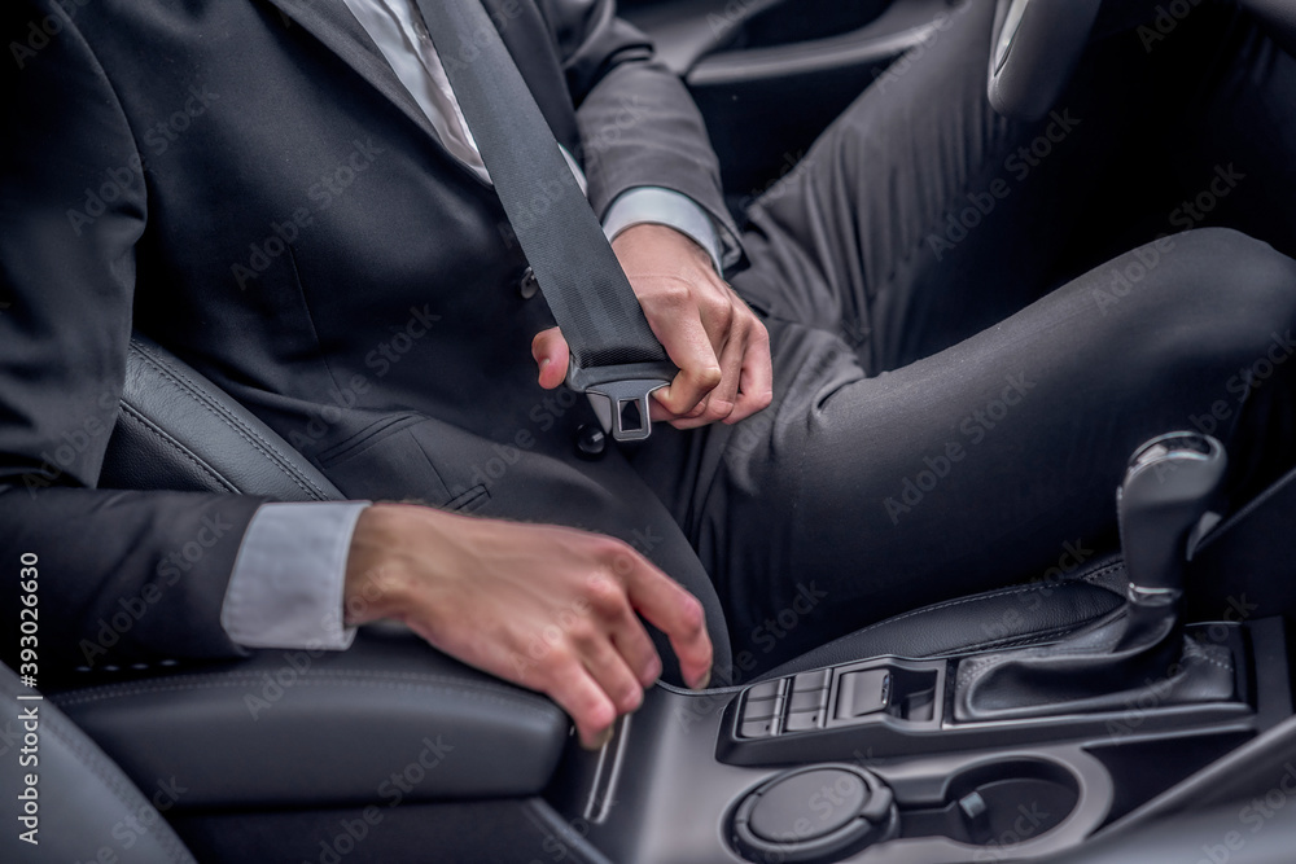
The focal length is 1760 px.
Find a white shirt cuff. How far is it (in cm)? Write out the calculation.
Location: (292, 577)
Endpoints: (263, 647), (323, 503)
Apparent size = sqrt((323 - 263)**2 + (647 - 503)**2) = 156 px
True size ~ 7.6 cm
Distance from the camera = focal length * true size / apparent size = 1760 * 7.6 / 156 = 85.7 cm
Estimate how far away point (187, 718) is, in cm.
84.4
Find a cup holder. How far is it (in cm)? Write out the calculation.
Location: (999, 803)
Endpoints: (903, 825), (1078, 785)
Apparent size = sqrt((1078 - 903)**2 + (825 - 785)**2) = 180 px
True size ~ 8.6 cm
Distance from the camera = focal length * true size / apparent size = 1760 * 8.6 / 180 = 84.1 cm
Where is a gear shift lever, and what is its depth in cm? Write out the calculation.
Location: (1147, 610)
Endpoints: (1049, 714), (1225, 457)
Apparent size = sqrt((1225 - 1049)**2 + (714 - 457)**2) = 311 px
True size ~ 15.0 cm
Distance from the camera = focal length * true size / apparent size = 1760 * 15.0 / 311 = 84.9 cm
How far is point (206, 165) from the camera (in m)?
0.95
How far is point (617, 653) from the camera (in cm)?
84.9
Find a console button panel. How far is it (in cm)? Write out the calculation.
Location: (836, 700)
Endpoints: (738, 713), (937, 684)
Apparent size = sqrt((937 - 738)**2 + (713 - 684)**2) = 201 px
True size ~ 10.4 cm
Distance from the camera = focal length * true size / apparent size = 1760 * 10.4 / 201 = 91.1 cm
